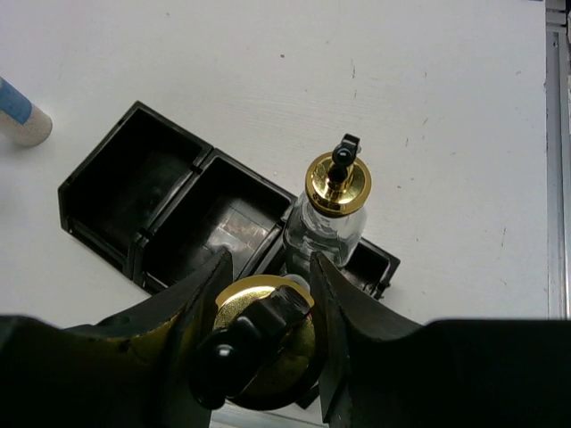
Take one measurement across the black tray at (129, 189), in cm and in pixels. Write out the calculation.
Actual span ≈ 18.0 cm
Opposite edges: (137, 284), (220, 150)
Span in the image = √((220 − 137)² + (284 − 150)²) = 158 px
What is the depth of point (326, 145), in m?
0.48
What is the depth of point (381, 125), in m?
0.49
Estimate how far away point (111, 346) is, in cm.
4.6
